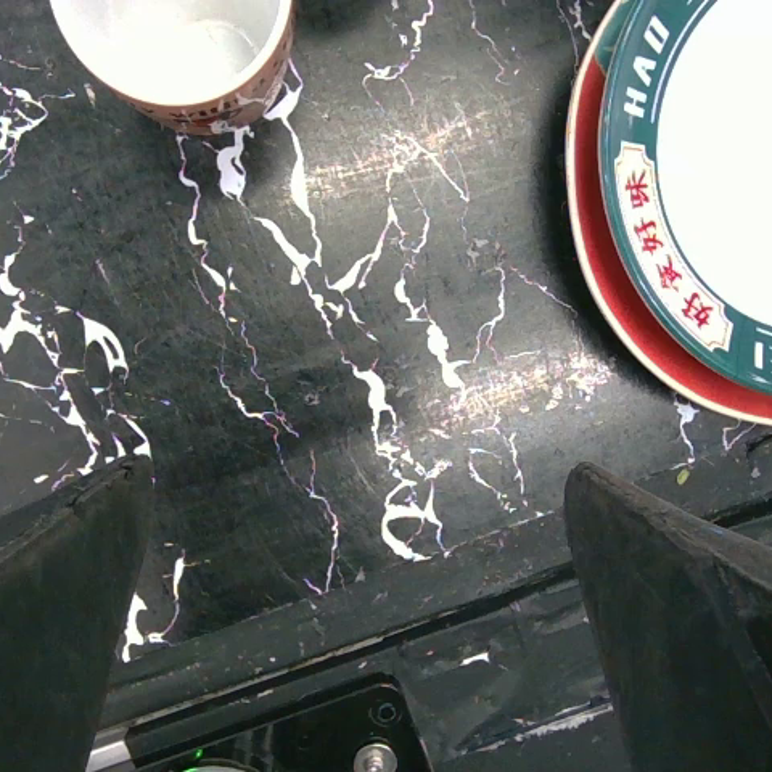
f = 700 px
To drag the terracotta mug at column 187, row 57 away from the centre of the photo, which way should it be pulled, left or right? left
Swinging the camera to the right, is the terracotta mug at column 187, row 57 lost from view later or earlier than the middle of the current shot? earlier
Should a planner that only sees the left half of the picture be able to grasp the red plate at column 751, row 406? no
